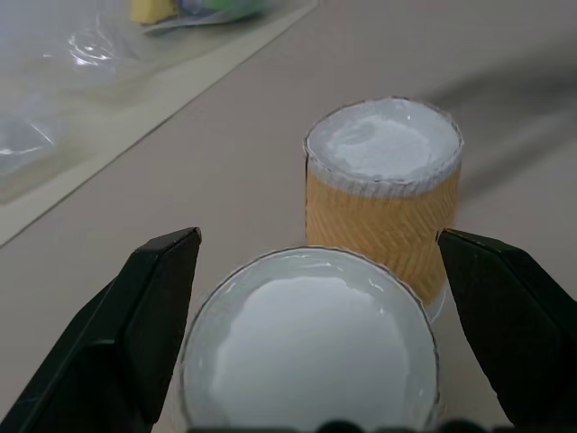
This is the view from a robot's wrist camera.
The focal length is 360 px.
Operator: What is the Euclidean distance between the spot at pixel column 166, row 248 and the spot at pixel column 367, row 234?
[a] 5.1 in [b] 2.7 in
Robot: [b]
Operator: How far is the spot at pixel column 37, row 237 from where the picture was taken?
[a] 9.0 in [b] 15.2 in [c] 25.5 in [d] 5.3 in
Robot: [a]
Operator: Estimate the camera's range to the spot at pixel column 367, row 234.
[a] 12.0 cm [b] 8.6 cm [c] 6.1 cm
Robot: [a]
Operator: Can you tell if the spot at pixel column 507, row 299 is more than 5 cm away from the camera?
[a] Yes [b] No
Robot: [a]
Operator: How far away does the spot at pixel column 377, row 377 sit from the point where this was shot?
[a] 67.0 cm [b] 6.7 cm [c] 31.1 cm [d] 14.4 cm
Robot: [b]
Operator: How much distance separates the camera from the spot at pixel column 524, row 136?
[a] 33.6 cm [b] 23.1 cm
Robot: [b]
